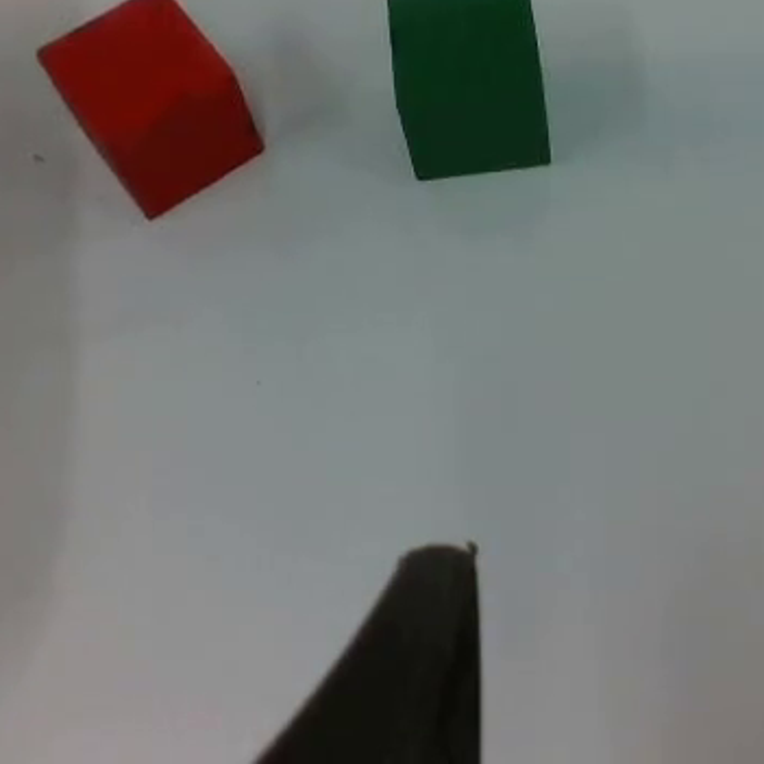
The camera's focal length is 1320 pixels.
**Question:** Which side of the red cube @ (x=151, y=90) needs a block so the green cube @ (x=464, y=51) can't slide sideways into it, left or right, from the camera's view?
[1] right [2] left
**Answer:** 1

**Question:** Suppose the picture is reflected across a vertical line. Would the red cube @ (x=151, y=90) then sit to the right or left of the green cube @ (x=464, y=51)?
[1] right [2] left
**Answer:** 1

